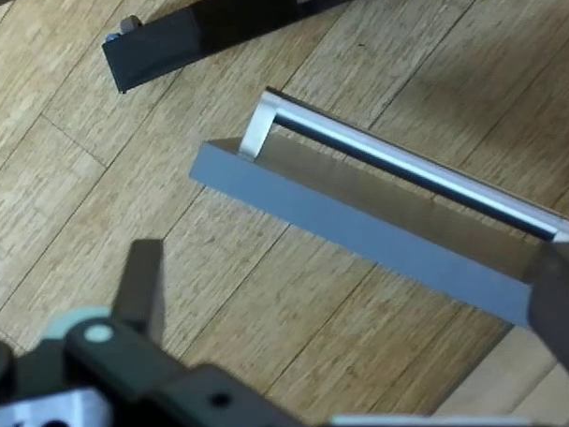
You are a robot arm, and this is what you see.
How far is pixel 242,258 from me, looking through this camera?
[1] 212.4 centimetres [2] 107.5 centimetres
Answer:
2
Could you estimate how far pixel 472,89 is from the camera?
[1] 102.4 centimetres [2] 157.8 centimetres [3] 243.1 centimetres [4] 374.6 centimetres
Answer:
1
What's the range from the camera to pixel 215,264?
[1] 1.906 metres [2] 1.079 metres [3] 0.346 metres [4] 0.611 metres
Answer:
2
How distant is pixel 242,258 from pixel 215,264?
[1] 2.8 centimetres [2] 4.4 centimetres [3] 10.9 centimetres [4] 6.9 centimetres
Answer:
2
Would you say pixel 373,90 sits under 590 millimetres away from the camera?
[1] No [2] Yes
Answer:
1
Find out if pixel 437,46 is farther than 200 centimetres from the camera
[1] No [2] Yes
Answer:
1
